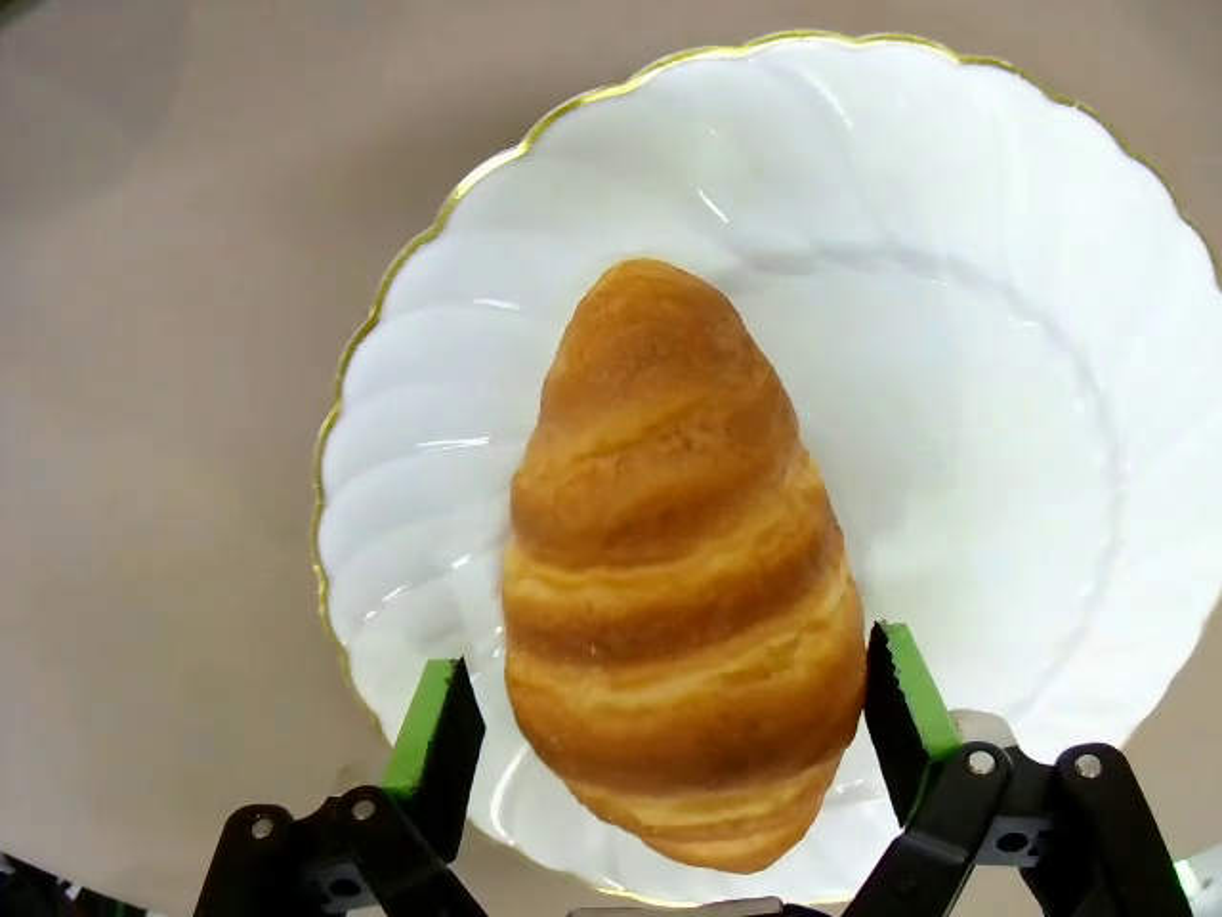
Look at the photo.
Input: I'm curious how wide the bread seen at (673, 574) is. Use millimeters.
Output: approx. 62 mm
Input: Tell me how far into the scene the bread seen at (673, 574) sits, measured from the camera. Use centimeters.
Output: approx. 11 cm
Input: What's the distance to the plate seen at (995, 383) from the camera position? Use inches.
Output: approx. 5 in
